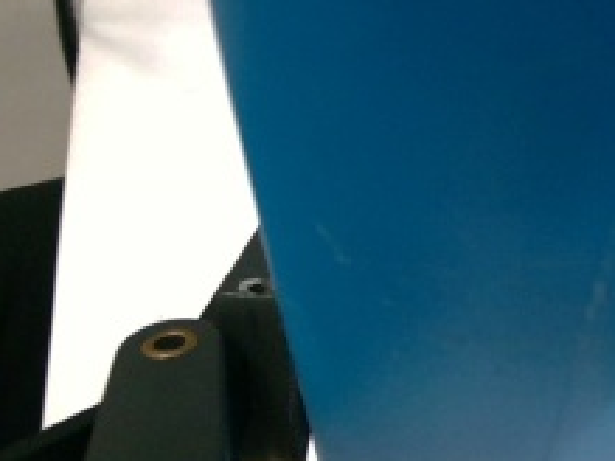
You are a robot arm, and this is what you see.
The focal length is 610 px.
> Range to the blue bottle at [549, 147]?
3.9 centimetres.
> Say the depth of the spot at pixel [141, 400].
6.8 centimetres.
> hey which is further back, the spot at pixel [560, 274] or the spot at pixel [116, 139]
The spot at pixel [116, 139].
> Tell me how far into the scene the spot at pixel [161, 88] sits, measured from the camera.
35.2 centimetres.
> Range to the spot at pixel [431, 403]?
6.2 centimetres.
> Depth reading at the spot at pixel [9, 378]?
38.1 centimetres.
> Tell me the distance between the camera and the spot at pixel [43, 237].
43.1 centimetres.
